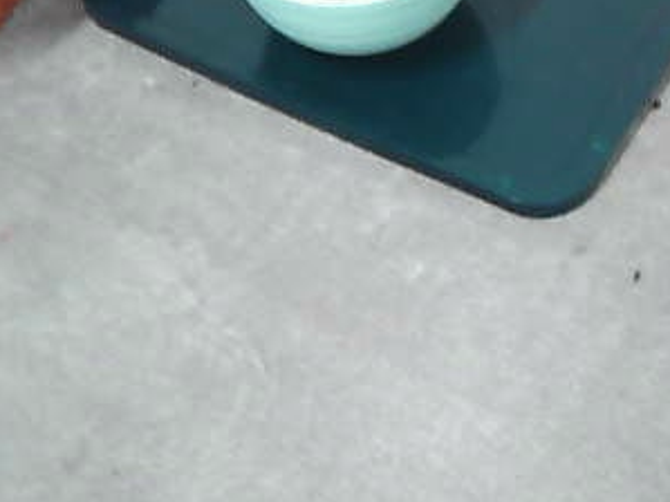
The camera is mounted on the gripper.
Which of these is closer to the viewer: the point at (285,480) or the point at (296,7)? the point at (285,480)
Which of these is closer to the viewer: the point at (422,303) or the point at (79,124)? the point at (422,303)
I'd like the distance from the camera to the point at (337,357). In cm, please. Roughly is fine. about 39 centimeters
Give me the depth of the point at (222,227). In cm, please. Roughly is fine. about 43 centimeters
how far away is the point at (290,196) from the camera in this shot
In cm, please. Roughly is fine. about 43 centimeters
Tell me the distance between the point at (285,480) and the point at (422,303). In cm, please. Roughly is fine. about 9 centimeters
